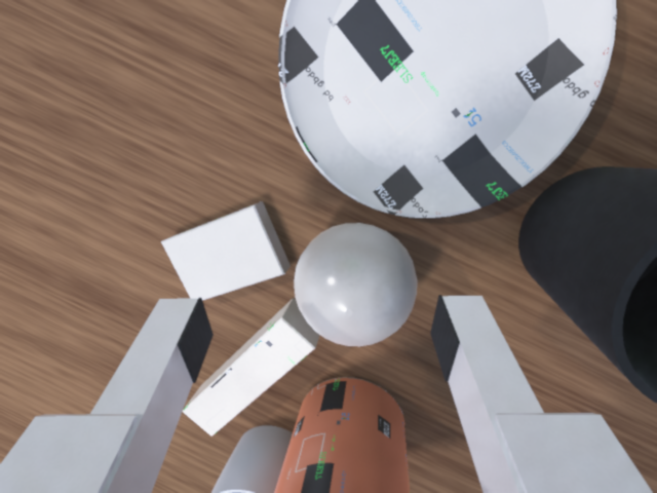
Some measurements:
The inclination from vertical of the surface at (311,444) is 0 degrees.
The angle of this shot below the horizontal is 70 degrees.
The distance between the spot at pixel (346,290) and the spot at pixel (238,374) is 9.9cm.
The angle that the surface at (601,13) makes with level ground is 40 degrees.
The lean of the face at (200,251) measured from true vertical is 90 degrees.
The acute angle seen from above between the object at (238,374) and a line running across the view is 47 degrees.
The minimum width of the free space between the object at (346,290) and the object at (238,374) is 1.5cm.
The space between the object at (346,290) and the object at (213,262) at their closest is 1.4cm.
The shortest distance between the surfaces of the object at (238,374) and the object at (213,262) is 1.9cm.
